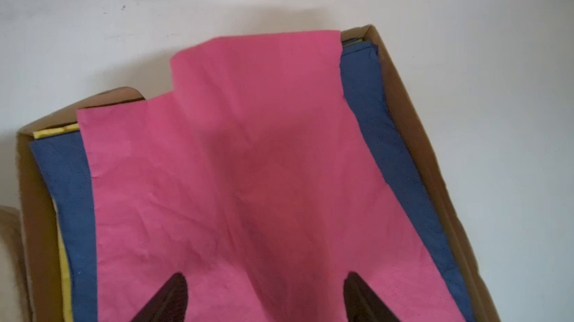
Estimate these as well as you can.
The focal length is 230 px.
**what in-plane offset gets the end effector aligned with the shallow cardboard tray seen at 428,174 in the wrist cam view
(A) left by 10cm / up by 2cm
(B) right by 10cm / up by 2cm**
(B) right by 10cm / up by 2cm

**Could you work out the full three-part move from my fingertips to the navy blue napkin seen at 389,153?
(A) left by 8cm / down by 3cm / forward by 6cm
(B) right by 8cm / down by 3cm / forward by 6cm
(C) right by 8cm / up by 3cm / forward by 6cm
(D) left by 8cm / up by 3cm / forward by 6cm**
(C) right by 8cm / up by 3cm / forward by 6cm

**right of the claw: the yellow napkin seen at 48,131?
(A) No
(B) Yes**
(A) No

**Along the approach direction, how far is the yellow napkin seen at 48,131 past the fingertips?
(A) 3cm
(B) 2cm
(C) 5cm
(D) 8cm**
(C) 5cm

**how much further forward from the jaw tips to the shallow cardboard tray seen at 428,174
(A) 9cm
(B) 3cm
(C) 5cm
(D) 2cm**
(C) 5cm

